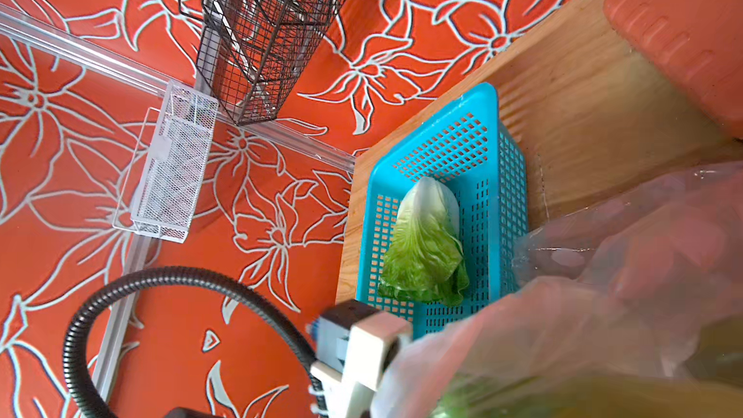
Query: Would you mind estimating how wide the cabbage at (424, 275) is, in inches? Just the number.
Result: 4.1
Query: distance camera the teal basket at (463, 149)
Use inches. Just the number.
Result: 17.9
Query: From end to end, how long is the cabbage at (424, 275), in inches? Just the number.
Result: 6.4
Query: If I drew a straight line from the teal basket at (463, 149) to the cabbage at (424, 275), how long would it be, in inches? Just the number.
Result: 6.8
